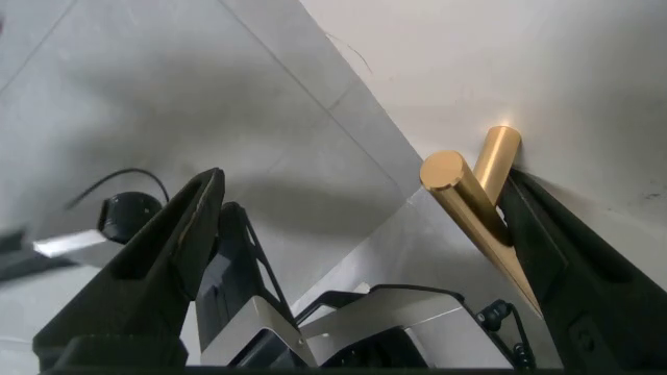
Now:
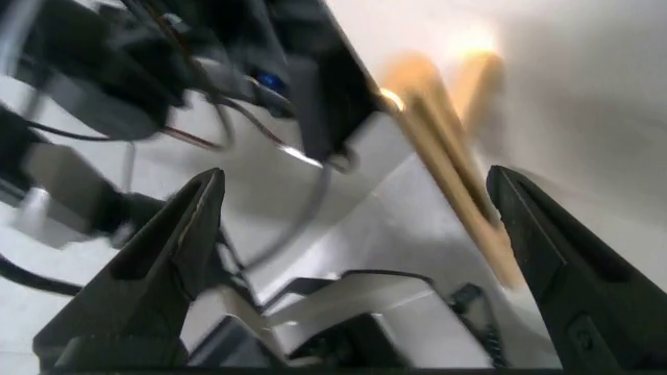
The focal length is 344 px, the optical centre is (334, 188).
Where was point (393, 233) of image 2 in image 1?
[426, 249]
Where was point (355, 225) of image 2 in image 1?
[387, 239]
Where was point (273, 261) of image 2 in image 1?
[304, 273]
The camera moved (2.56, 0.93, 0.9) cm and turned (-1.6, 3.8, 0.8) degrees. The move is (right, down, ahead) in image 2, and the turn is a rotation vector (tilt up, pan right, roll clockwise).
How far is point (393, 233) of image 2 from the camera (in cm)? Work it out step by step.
In image 1: (426, 249)
Lens distortion: small
Without the rotation = (426, 249) rotated by (1.6, -3.8, -0.8) degrees = (402, 237)
Parallax in x = 402 - 393 = 9 px, too small to triangulate
Estimated depth: about 85.6 cm
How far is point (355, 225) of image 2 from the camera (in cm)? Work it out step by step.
In image 1: (387, 239)
Lens distortion: small
Without the rotation = (387, 239) rotated by (1.6, -3.8, -0.8) degrees = (364, 228)
Parallax in x = 364 - 355 = 9 px, too small to triangulate
Estimated depth: about 92.9 cm
